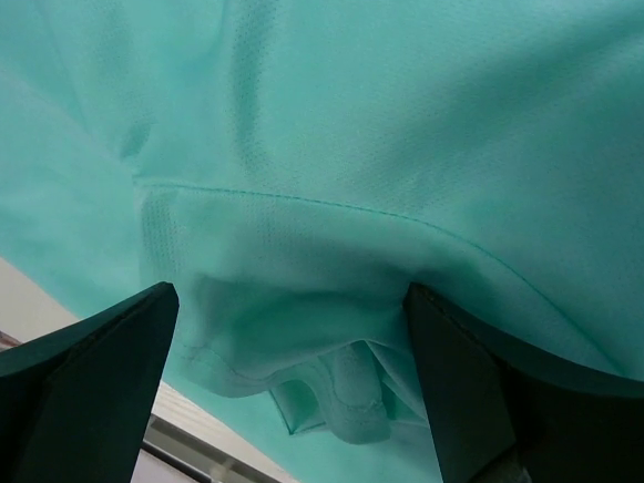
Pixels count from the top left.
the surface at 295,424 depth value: 192 millimetres
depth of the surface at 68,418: 82 millimetres
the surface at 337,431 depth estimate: 183 millimetres
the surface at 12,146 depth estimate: 215 millimetres
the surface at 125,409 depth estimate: 107 millimetres
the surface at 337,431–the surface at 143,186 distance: 131 millimetres
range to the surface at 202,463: 253 millimetres
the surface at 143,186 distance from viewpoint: 178 millimetres
